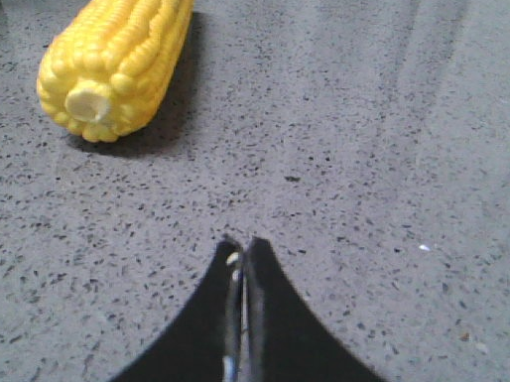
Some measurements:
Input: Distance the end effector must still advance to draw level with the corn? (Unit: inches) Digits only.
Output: 3.2
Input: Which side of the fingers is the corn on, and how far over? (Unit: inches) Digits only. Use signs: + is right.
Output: -2.0
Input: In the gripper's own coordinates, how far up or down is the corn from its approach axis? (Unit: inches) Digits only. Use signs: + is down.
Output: -1.2
